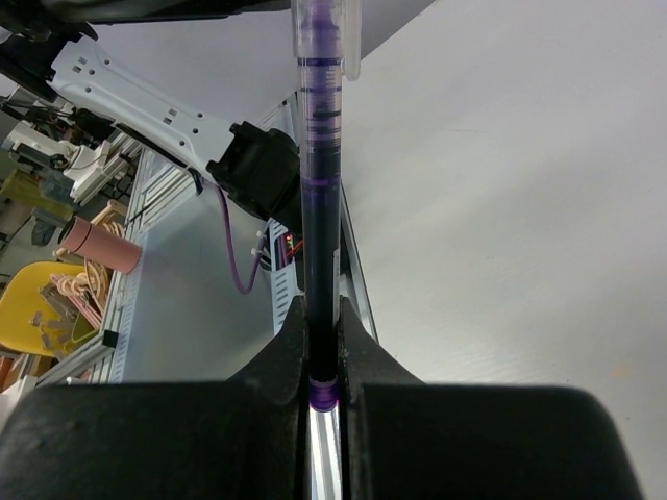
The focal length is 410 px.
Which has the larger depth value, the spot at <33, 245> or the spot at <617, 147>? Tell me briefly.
The more distant is the spot at <33, 245>.
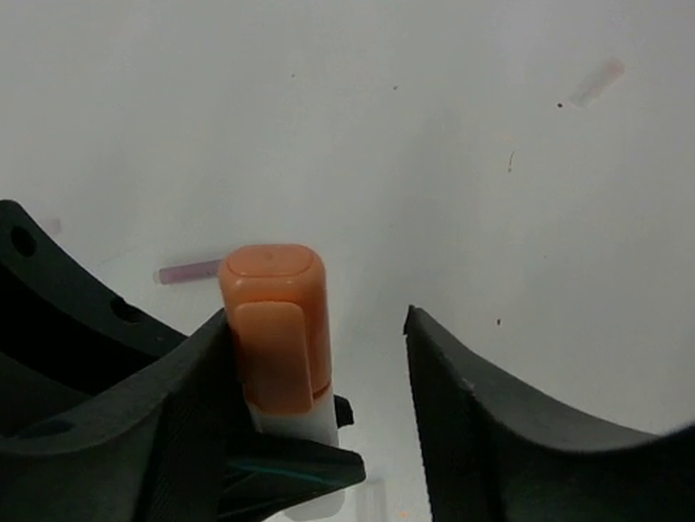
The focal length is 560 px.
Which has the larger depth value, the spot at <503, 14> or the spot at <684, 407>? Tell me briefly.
The more distant is the spot at <503, 14>.
